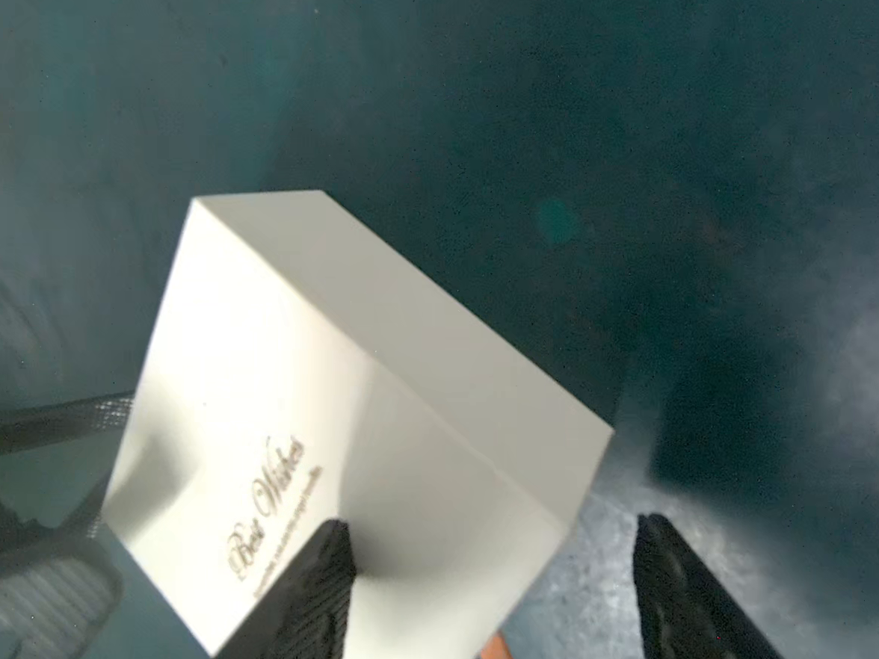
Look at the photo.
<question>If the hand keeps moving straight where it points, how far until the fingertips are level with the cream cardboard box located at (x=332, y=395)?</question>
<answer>0.5 inches</answer>
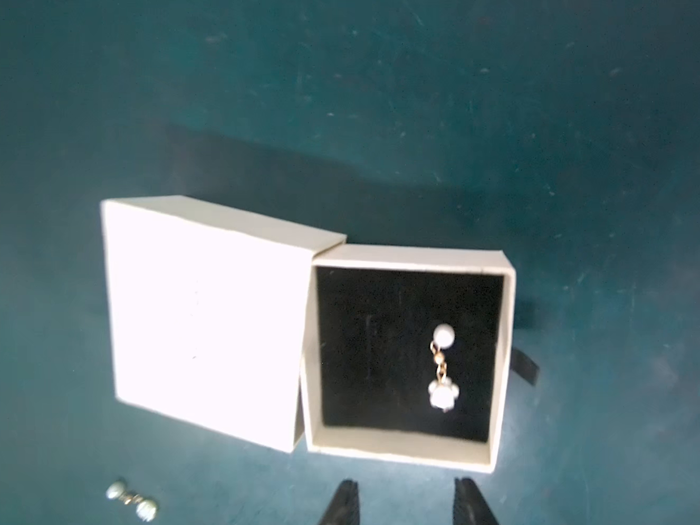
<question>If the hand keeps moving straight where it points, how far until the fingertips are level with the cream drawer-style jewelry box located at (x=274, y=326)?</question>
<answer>2.0 inches</answer>
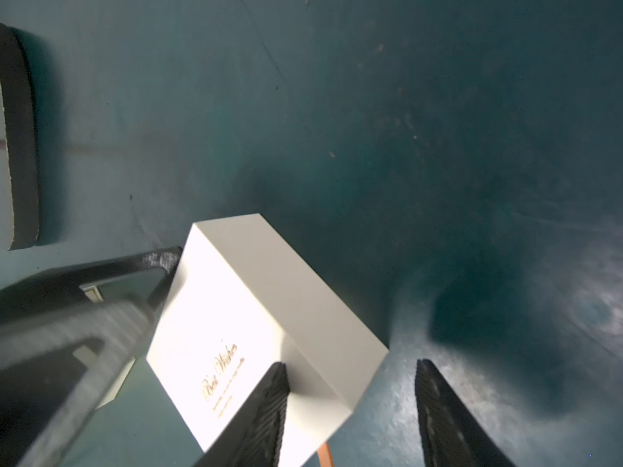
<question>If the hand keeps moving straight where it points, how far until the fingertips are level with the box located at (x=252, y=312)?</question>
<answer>0.6 inches</answer>
